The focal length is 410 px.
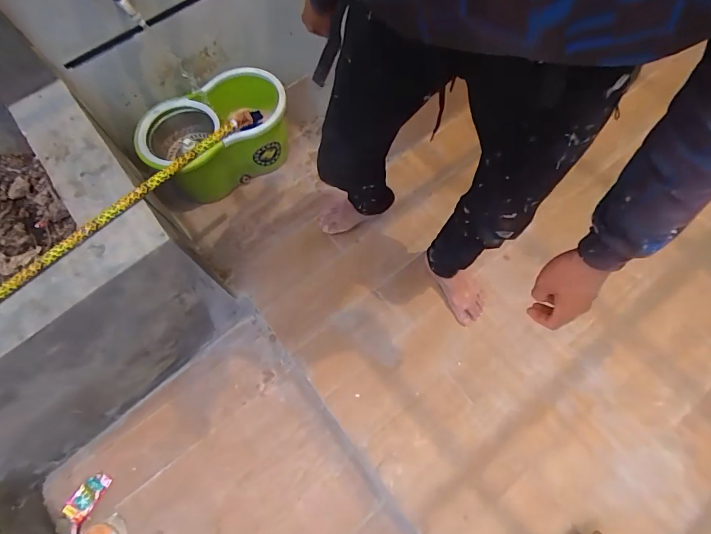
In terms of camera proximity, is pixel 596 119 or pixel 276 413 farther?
pixel 276 413

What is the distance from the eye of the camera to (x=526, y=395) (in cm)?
107.8

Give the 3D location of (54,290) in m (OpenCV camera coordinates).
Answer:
(-0.576, 0.044, 0.778)

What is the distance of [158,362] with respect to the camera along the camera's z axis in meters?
1.14

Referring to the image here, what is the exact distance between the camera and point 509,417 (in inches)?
41.63

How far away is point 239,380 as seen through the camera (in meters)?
1.24

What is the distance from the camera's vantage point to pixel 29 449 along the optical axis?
963 mm

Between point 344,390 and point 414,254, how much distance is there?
0.46 m

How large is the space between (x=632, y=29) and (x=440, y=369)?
966mm

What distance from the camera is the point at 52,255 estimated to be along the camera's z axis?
782 millimetres

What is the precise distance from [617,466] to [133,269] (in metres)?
1.20

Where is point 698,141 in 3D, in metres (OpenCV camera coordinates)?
(0.288, -0.105, 0.342)

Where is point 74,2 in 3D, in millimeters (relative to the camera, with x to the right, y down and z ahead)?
(-631, -593, 913)

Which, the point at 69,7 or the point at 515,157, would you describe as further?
the point at 69,7

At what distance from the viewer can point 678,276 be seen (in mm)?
1151

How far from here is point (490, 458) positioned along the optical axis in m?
1.01

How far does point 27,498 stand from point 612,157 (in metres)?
1.94

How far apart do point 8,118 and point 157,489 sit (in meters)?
1.06

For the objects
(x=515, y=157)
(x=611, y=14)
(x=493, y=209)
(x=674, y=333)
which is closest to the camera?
(x=611, y=14)

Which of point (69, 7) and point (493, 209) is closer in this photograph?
point (493, 209)

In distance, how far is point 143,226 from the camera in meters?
0.82

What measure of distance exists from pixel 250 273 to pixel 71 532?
0.83 m

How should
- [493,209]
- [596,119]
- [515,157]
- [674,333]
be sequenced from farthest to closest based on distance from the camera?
[674,333] > [493,209] > [515,157] > [596,119]
